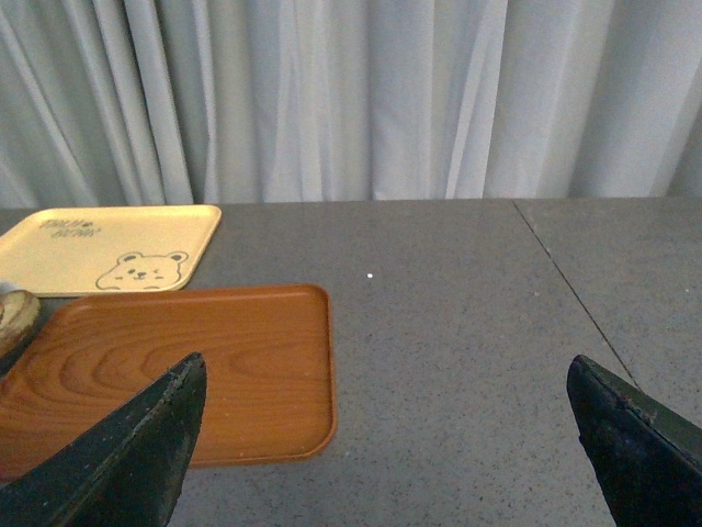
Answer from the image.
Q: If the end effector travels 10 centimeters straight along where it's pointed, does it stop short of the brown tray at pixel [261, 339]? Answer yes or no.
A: yes
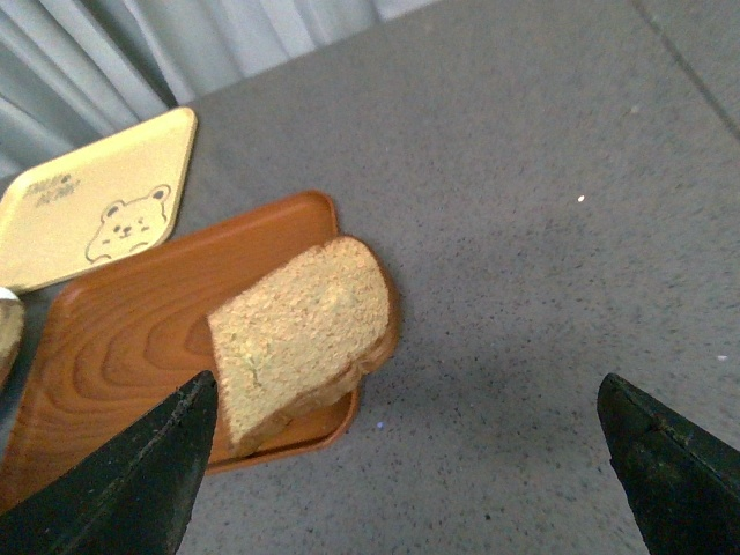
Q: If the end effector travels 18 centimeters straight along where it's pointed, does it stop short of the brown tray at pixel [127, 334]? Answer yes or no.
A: yes
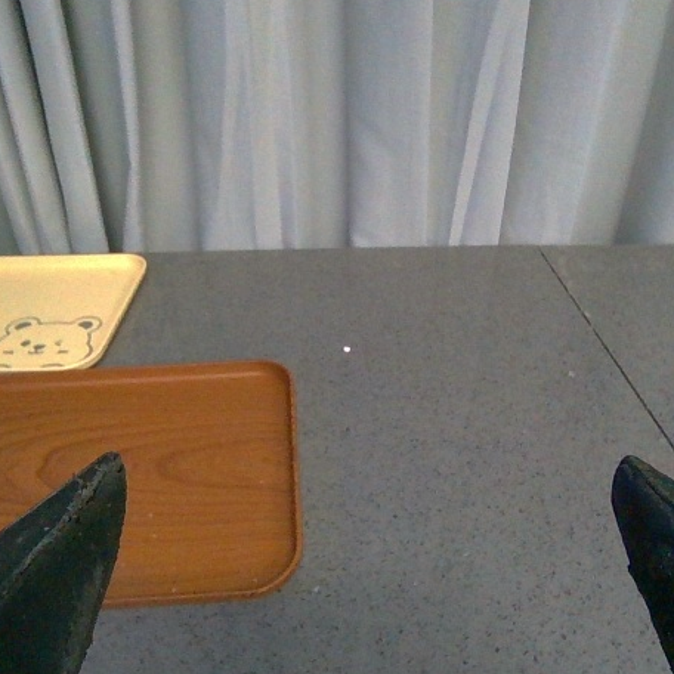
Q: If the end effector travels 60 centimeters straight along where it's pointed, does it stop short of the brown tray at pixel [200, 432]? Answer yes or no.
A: no
